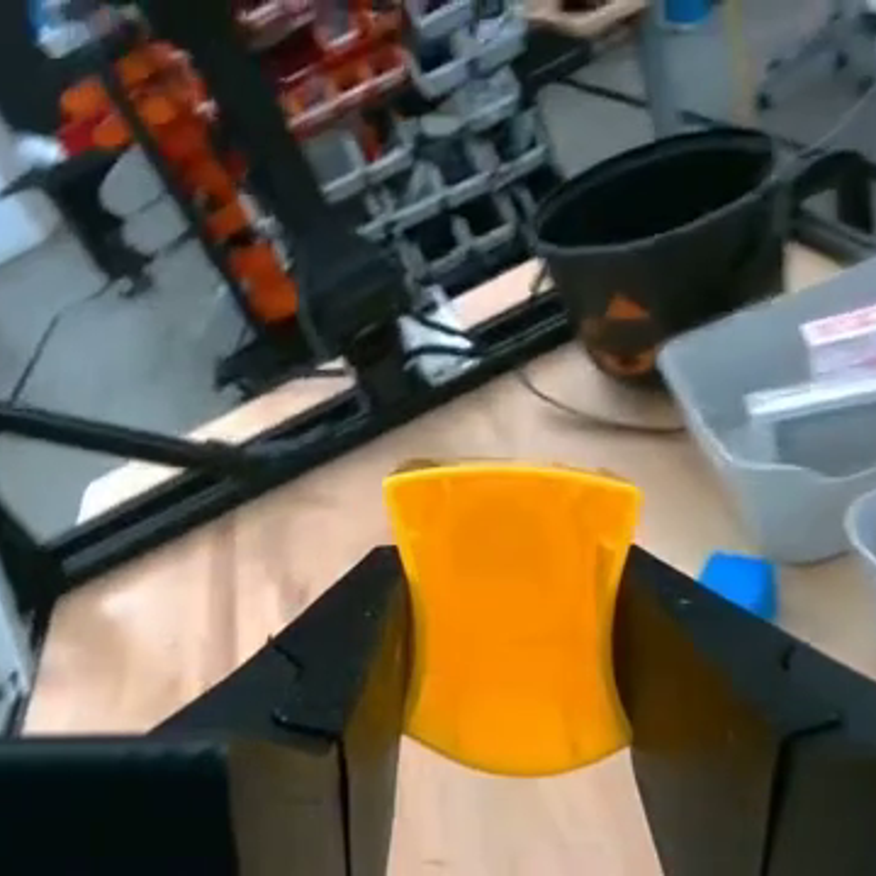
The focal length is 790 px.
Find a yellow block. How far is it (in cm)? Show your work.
Location: (509, 616)
Edges: (500, 774), (513, 463)
Apparent size = sqrt((513 - 500)^2 + (774 - 463)^2) = 311 px
Physical size ≈ 3.7 cm
Distance from the camera = focal length * physical size / apparent size = 790 * 3.7 / 311 = 9.4 cm
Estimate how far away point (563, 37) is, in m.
2.097
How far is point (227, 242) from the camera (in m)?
2.547
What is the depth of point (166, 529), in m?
0.700
